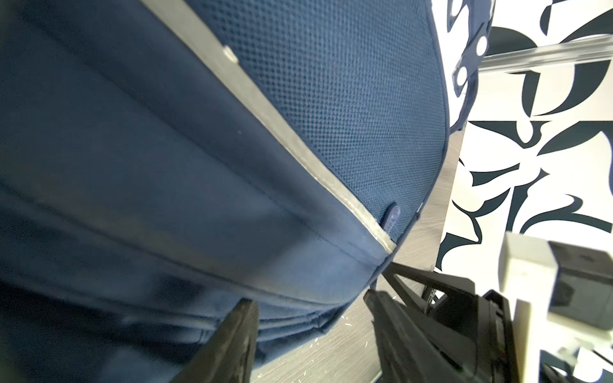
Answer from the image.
The distance from the camera to the surface at (392, 148) is 13.0 centimeters.
The surface at (342, 137) has a depth from the camera of 9.9 centimeters.
Relative to the camera, the surface at (442, 14) sits at a depth of 12.7 centimeters.
From where the picture was taken, the surface at (267, 126) is about 7.4 centimeters away.
Between the surface at (494, 121) and the surface at (344, 170), the greater distance from the camera belongs to the surface at (494, 121).
The actual distance between the surface at (494, 121) and the surface at (442, 14) is close to 67.3 centimeters.
Measured in 3D, the distance from the surface at (392, 148) to the surface at (344, 170) is 4.2 centimeters.
